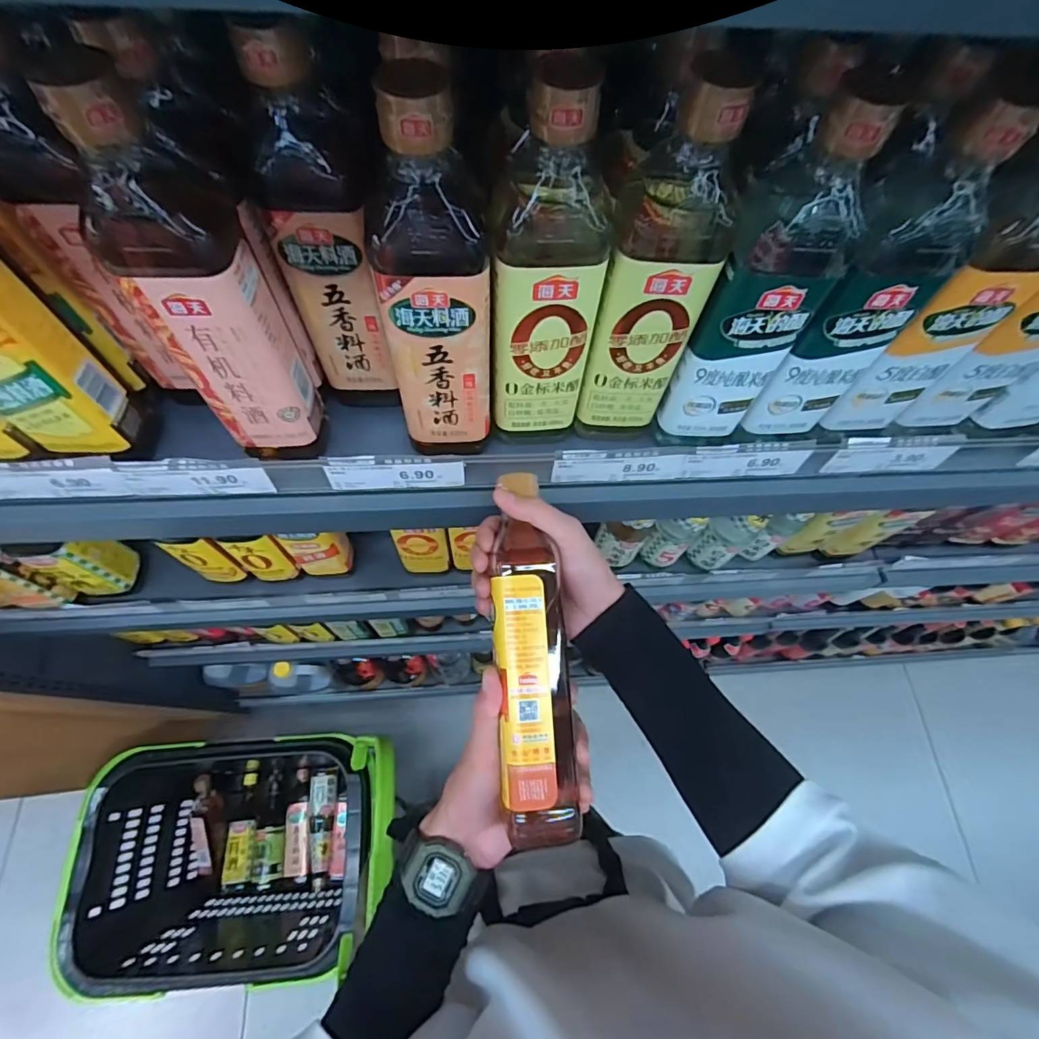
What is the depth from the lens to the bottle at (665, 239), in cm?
32.6
